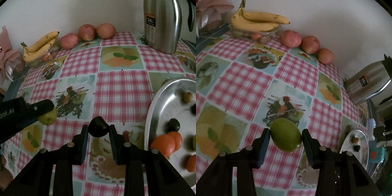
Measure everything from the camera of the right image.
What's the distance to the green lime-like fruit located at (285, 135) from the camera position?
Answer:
The green lime-like fruit located at (285, 135) sits about 10.9 cm away.
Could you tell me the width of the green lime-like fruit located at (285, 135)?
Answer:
3.6 cm wide.
